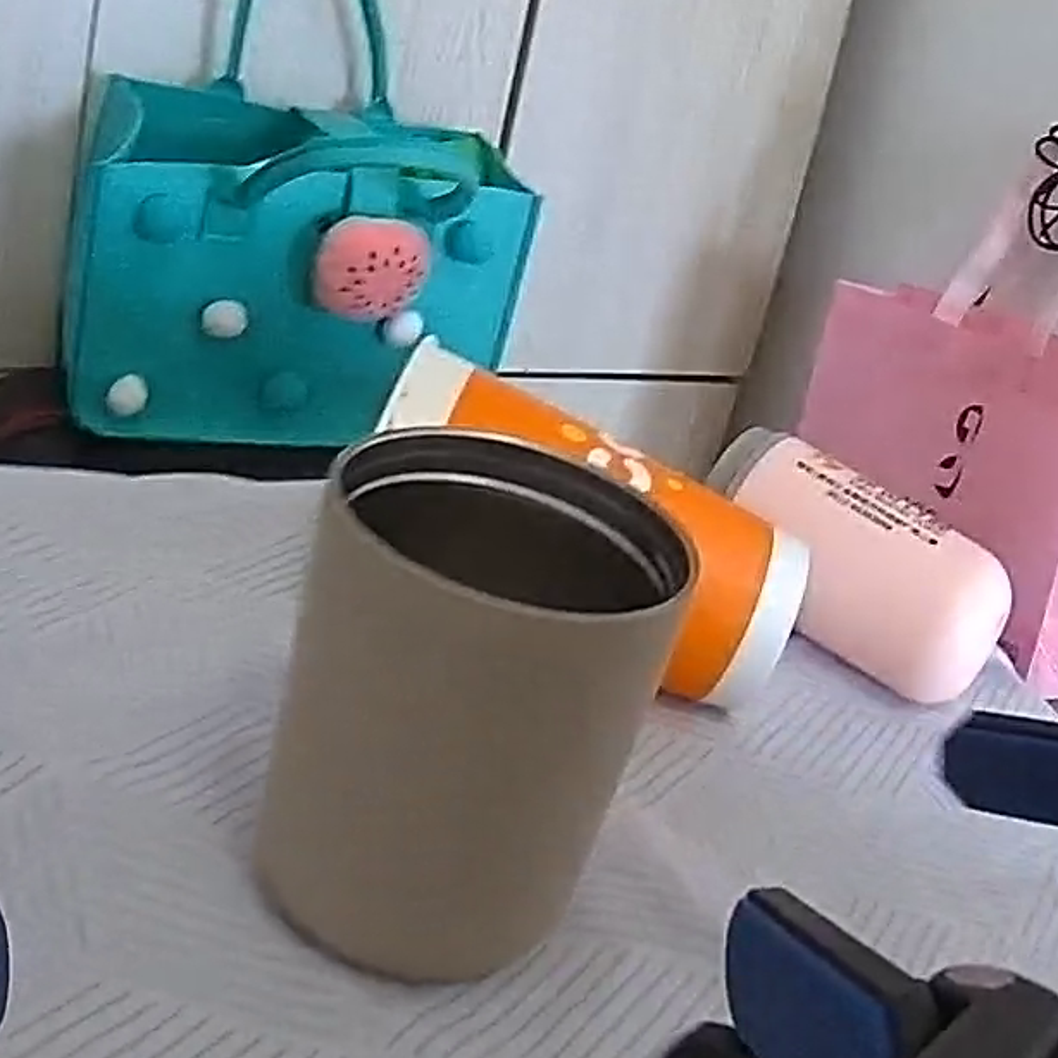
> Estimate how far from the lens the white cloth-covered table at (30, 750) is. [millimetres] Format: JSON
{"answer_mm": 319}
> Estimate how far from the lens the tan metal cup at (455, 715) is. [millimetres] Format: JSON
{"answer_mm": 236}
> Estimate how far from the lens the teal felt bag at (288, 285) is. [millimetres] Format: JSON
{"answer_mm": 790}
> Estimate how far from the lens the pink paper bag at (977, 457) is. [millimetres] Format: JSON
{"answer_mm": 915}
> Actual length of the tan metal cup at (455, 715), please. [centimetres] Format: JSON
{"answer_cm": 11.8}
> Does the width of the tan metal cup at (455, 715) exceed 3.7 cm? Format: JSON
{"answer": true}
